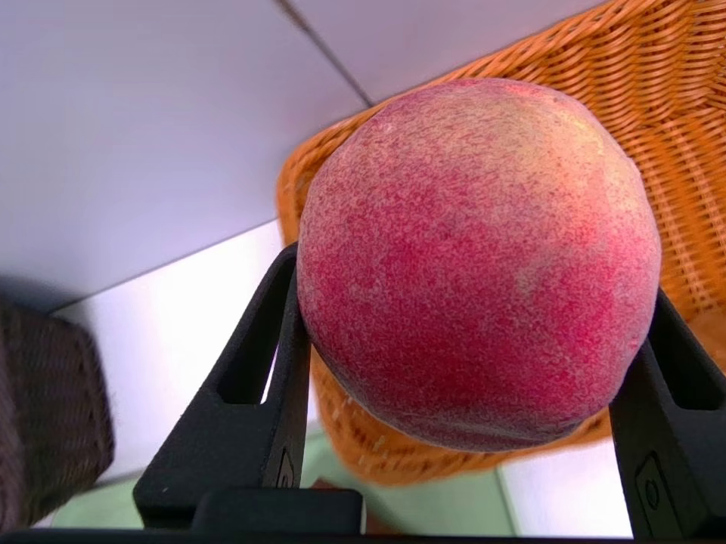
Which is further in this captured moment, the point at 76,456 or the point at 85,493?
the point at 85,493

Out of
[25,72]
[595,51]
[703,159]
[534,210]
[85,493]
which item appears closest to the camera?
[534,210]

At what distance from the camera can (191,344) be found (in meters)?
0.422

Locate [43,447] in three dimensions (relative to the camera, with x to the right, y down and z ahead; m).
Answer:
(-0.219, 0.121, 0.356)

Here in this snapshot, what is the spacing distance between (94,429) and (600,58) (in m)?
0.451

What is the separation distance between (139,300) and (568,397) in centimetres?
44.2

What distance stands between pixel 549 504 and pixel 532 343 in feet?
0.858

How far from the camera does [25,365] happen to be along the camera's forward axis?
0.367m

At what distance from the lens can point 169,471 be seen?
7.2cm

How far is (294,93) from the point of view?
268 mm

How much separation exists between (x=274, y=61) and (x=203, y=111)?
0.168 ft

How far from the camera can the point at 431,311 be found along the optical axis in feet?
0.254

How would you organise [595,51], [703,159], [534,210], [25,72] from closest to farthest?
[534,210] → [25,72] → [595,51] → [703,159]

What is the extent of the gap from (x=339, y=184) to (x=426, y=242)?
0.071ft

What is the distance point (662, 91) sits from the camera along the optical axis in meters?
0.271

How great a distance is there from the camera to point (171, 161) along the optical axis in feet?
0.996

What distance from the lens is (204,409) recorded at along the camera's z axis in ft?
0.270

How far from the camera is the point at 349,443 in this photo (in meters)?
0.253

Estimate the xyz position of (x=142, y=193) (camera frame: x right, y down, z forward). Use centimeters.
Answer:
(-14.2, -5.1, 33.1)

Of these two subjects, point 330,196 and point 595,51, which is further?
point 595,51

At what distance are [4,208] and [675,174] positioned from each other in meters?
0.406

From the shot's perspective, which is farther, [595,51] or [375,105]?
[375,105]

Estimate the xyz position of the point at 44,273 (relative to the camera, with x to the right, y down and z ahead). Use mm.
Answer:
(-250, 1, 409)
